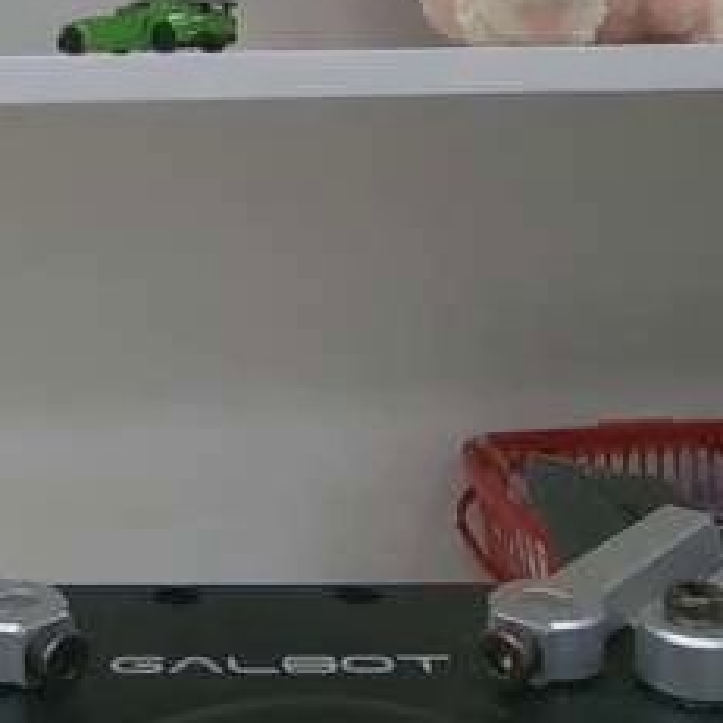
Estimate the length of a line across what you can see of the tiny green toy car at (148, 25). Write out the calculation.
Physical span ≈ 7.7 cm
Opposite edges: (63, 27), (235, 23)
Span in pixels = √((235 − 63)² + (27 − 23)²) = 172 px
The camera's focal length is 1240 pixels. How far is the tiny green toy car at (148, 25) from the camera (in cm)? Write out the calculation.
Depth = focal length × physical span / span in pixels = 1240 × 7.7 / 172 = 55.5 cm
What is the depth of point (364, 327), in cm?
74.5
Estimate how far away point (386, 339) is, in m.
0.75
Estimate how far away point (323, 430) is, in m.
0.75
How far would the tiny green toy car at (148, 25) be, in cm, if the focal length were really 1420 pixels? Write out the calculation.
Depth = focal length × physical span / span in pixels = 1420 × 7.7 / 172 = 63.6 cm
